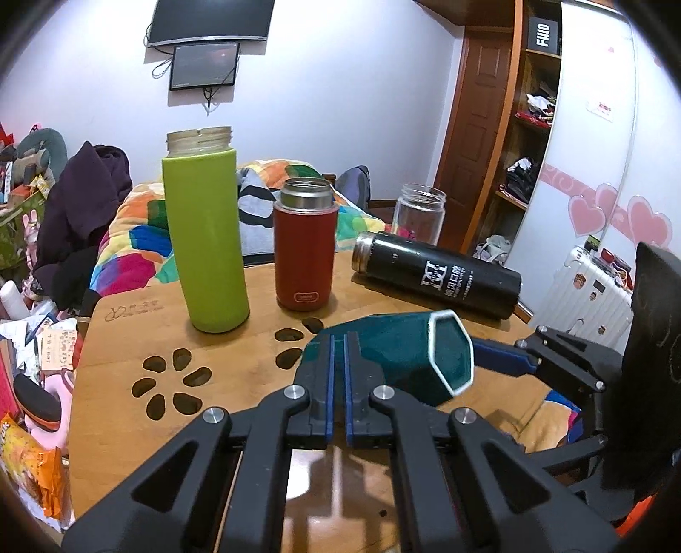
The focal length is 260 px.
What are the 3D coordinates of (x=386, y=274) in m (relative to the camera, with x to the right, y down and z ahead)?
(0.052, -0.001, 0.301)

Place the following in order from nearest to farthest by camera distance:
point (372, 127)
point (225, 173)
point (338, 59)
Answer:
1. point (225, 173)
2. point (338, 59)
3. point (372, 127)

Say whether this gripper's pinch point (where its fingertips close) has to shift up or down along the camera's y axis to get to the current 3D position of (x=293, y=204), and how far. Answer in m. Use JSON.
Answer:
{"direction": "up", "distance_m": 0.095}

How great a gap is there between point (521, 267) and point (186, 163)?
62.38 inches

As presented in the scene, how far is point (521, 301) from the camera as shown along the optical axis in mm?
1269

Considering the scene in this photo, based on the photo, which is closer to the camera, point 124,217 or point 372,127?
point 124,217

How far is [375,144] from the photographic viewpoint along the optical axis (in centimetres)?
193.7

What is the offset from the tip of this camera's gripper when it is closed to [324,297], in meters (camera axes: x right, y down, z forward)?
(-0.017, -0.011, 0.141)

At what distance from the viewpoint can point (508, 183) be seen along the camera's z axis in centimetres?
133.1

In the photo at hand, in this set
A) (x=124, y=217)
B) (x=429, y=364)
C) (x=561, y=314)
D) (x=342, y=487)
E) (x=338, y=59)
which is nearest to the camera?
(x=429, y=364)

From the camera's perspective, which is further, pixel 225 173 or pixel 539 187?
pixel 539 187

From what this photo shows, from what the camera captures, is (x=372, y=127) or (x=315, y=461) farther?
(x=372, y=127)

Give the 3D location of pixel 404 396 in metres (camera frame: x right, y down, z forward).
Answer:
(0.020, 0.039, 0.076)

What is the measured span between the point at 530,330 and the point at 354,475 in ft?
0.951

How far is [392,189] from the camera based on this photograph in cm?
229.6

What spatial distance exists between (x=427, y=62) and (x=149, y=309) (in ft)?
8.350

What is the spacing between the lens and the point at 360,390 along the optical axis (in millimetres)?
82

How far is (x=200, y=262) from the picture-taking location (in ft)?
0.622

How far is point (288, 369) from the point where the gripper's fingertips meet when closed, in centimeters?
9.9

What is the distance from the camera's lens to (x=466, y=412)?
2.54 inches

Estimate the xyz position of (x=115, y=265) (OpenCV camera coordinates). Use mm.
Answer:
(-470, -20, 395)

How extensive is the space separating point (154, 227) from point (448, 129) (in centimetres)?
249.8

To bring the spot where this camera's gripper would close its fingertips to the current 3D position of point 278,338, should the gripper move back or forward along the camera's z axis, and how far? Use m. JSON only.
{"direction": "forward", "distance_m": 0.105}

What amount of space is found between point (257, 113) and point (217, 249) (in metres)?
1.621

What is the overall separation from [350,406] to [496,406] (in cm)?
18.8

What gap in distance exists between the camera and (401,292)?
0.320 metres

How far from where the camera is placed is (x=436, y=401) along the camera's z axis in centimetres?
10.7
